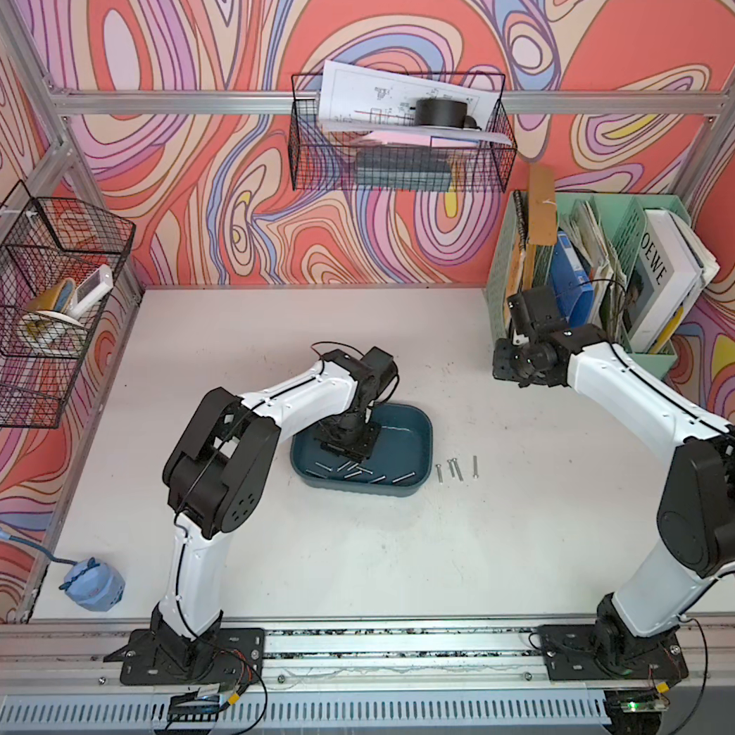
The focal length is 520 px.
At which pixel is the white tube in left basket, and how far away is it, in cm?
(91, 289), 75.9 cm
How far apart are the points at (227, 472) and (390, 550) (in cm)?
43.2
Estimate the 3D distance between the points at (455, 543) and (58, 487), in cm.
73.1
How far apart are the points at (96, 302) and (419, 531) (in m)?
0.628
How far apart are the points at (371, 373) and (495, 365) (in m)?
0.235
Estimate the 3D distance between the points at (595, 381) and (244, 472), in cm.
41.1
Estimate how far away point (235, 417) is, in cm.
56.5
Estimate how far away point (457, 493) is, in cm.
92.1
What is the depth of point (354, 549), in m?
0.848
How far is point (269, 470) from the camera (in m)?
0.554
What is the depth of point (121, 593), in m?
0.801
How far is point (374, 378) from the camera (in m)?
0.731
